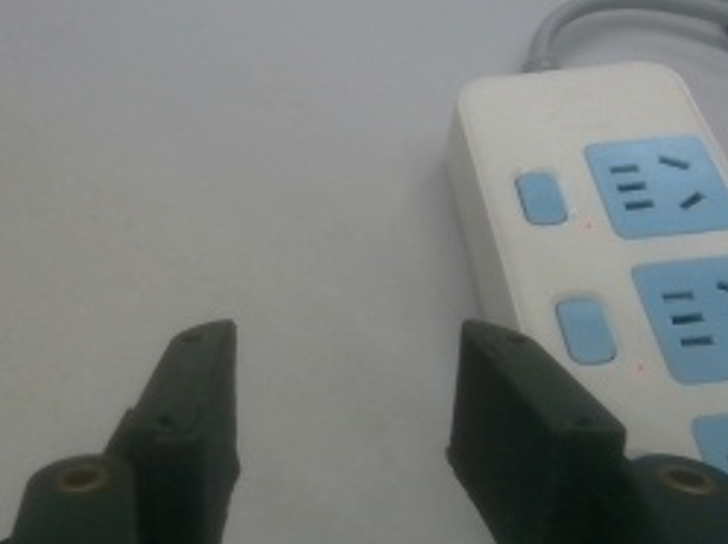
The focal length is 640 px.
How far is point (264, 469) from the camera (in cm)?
17.6
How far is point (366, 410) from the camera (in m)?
0.182
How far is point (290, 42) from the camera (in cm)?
25.6
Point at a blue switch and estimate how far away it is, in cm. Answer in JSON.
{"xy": [583, 320], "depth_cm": 15.8}
